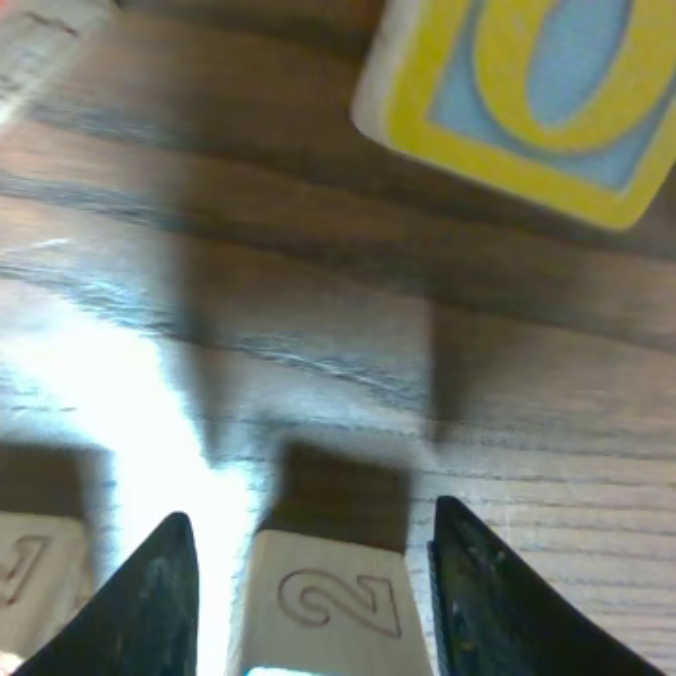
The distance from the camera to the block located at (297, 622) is 8 cm.
